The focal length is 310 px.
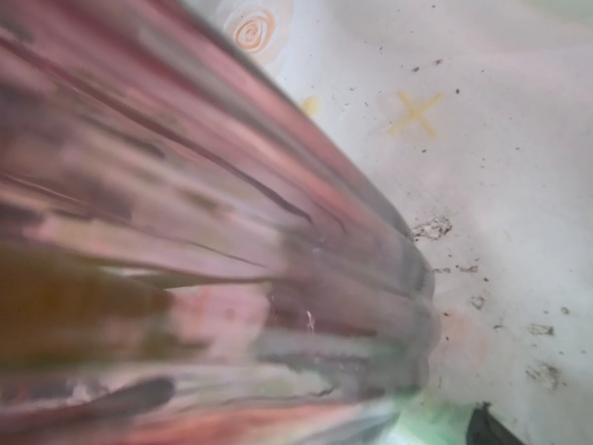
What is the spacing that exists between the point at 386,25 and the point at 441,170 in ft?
0.302

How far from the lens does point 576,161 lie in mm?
128

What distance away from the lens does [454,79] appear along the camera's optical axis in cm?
16.0

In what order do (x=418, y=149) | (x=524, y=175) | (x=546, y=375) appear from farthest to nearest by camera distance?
1. (x=418, y=149)
2. (x=524, y=175)
3. (x=546, y=375)

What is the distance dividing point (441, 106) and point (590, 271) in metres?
0.094

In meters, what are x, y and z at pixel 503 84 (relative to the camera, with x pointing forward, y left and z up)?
(0.149, -0.099, 0.061)

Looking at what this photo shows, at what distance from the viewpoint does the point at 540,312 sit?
0.118 m

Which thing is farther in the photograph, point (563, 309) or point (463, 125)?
point (463, 125)

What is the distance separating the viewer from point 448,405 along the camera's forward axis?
0.122m

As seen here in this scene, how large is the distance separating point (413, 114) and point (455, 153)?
3.1 cm

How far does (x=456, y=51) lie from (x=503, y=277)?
110 mm

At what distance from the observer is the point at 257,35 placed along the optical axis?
0.754ft

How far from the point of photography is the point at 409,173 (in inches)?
6.16

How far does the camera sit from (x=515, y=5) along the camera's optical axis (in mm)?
157

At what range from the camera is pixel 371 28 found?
0.190 metres

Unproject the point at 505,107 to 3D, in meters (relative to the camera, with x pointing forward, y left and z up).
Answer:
(0.146, -0.099, 0.050)

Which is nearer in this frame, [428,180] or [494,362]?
[494,362]

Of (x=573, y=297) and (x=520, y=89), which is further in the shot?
(x=520, y=89)

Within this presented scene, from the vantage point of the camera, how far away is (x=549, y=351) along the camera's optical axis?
0.372 ft

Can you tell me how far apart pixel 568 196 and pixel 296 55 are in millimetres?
167

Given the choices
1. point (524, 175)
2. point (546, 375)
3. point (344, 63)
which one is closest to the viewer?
point (546, 375)

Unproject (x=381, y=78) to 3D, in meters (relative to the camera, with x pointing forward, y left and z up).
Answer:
(0.178, -0.048, 0.074)
